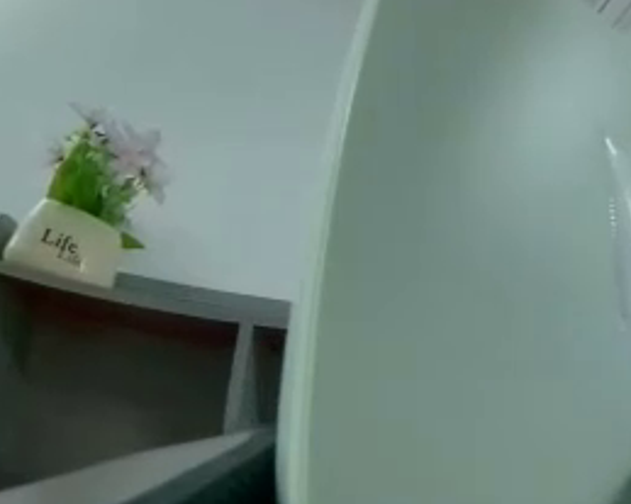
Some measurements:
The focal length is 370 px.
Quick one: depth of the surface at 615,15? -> That's 1.270 m.
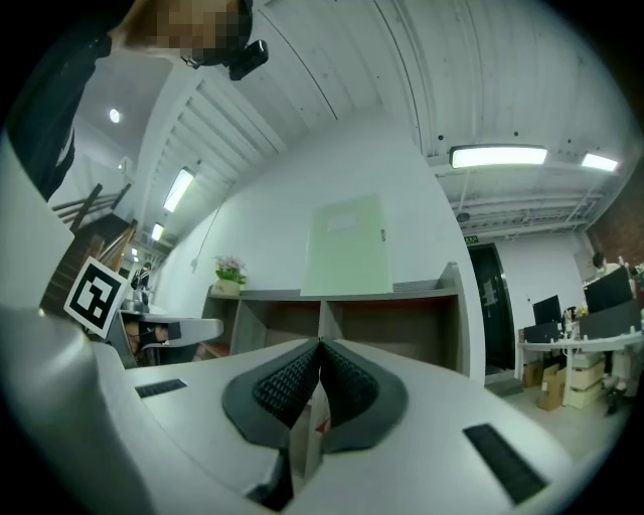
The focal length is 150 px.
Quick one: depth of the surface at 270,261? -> That's 0.711 m.
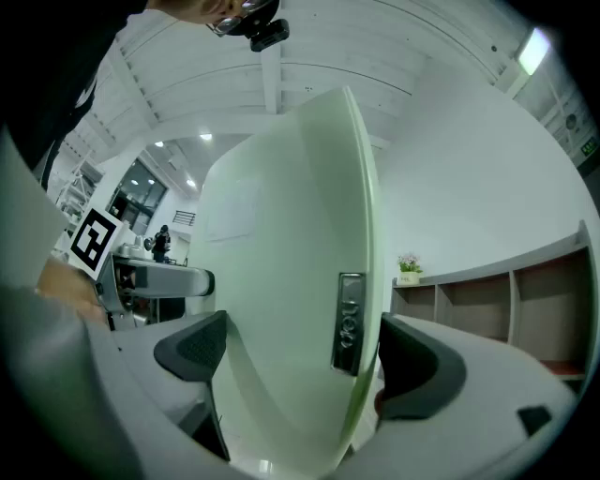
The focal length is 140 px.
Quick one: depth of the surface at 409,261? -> That's 0.746 m.
